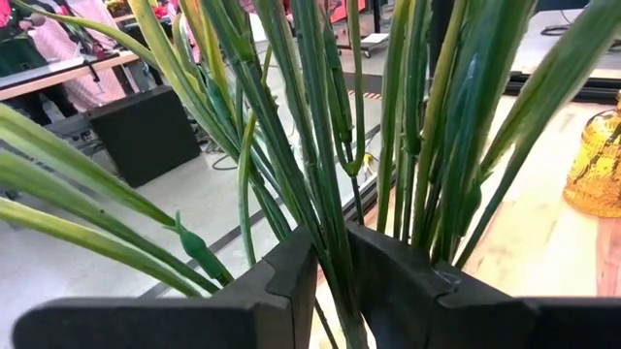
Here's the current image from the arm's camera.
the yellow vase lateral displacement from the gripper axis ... right: 0.291 m
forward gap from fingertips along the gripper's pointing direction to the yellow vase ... 0.215 m
